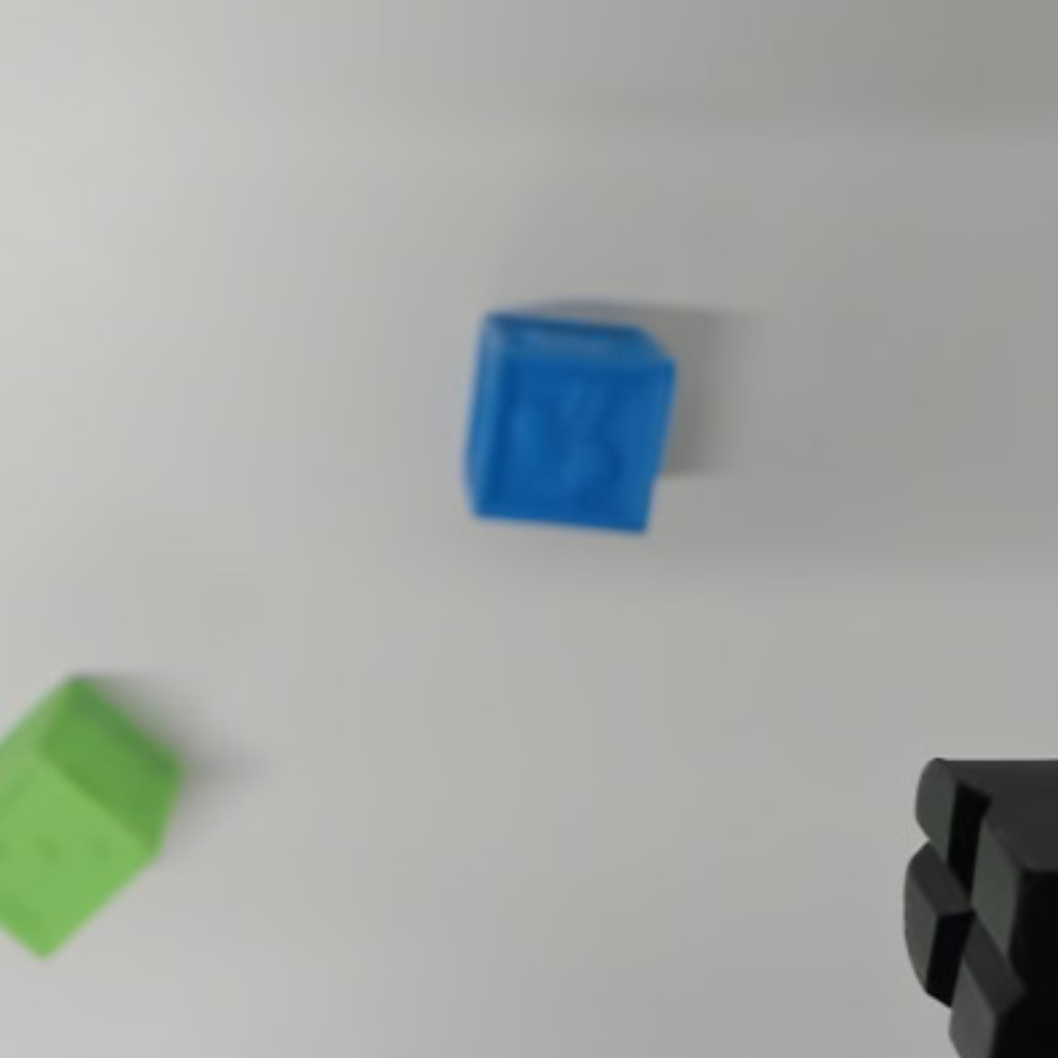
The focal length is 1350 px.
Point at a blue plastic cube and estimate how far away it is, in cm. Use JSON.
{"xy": [569, 421], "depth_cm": 40.4}
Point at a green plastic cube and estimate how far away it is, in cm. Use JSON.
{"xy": [54, 818], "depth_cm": 43.2}
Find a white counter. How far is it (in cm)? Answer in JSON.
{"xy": [60, 108], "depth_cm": 42.6}
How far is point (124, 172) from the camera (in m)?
0.432
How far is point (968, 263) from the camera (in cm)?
44.3
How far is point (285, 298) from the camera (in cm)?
44.3
